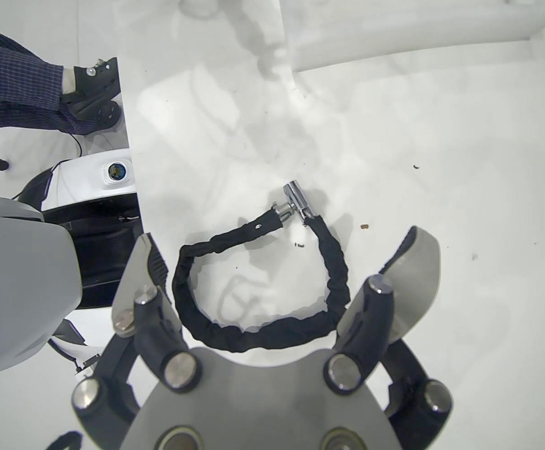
Q: How far does the lock at (338, 281) lie from the point of view of this shot?
A: ~253 millimetres
Q: From the camera's point of view, is the spot at (171, 6) or the spot at (108, 97) farther away?
A: the spot at (108, 97)
Q: So how far away from us is the spot at (97, 37) in this picture?
A: ~895 millimetres
Q: What's the difference between how far the spot at (275, 290) is and how far the spot at (375, 314) is from the camera?
A: ~212 millimetres
Q: The spot at (397, 150) — depth?
A: ~254 millimetres
Q: does the spot at (312, 80) sit further than 100 millimetres away from the lens
(Y/N)
A: Y
Q: The spot at (97, 37) from the lock at (338, 281), distance?
A: ~1429 millimetres
